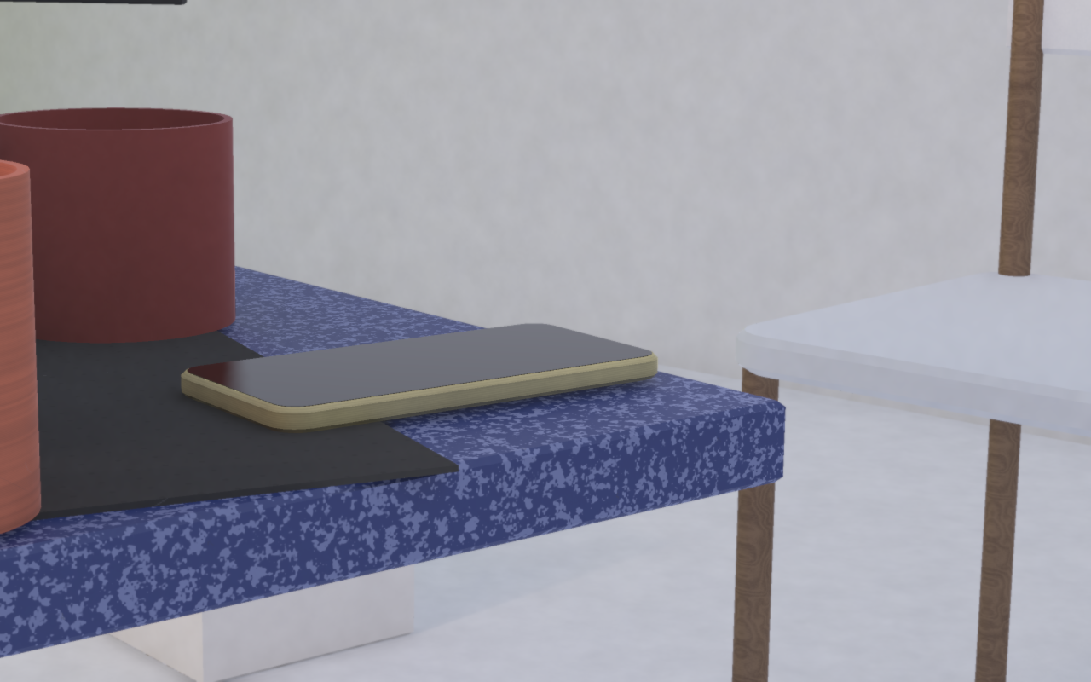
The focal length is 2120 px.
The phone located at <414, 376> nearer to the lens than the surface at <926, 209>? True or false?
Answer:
true
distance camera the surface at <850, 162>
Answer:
about 3.4 m
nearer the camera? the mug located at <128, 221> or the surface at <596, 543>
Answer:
the mug located at <128, 221>
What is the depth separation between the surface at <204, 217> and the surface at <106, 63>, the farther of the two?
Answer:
about 3.8 m
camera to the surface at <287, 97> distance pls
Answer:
about 4.2 m
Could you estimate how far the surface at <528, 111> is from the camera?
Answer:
about 3.8 m
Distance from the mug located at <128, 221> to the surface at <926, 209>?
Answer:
about 2.6 m
